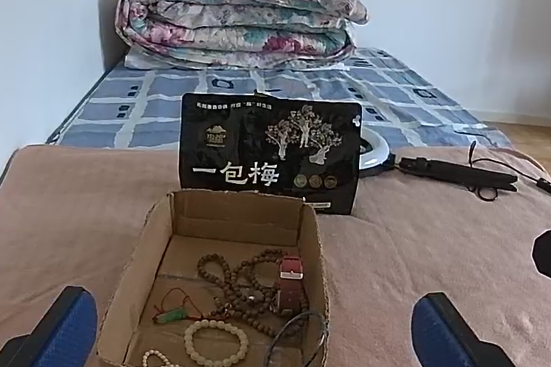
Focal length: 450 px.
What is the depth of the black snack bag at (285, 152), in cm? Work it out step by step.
True size ≈ 23.3 cm
Endpoints: (180, 142), (358, 159)
Size in pixels = √((358 - 180)² + (159 - 142)²) = 179 px
Distance from the camera = focal length · true size / size in pixels = 450 · 23.3 / 179 = 58.6 cm
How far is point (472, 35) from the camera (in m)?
1.796
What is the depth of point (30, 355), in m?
0.085
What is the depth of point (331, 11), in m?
1.242
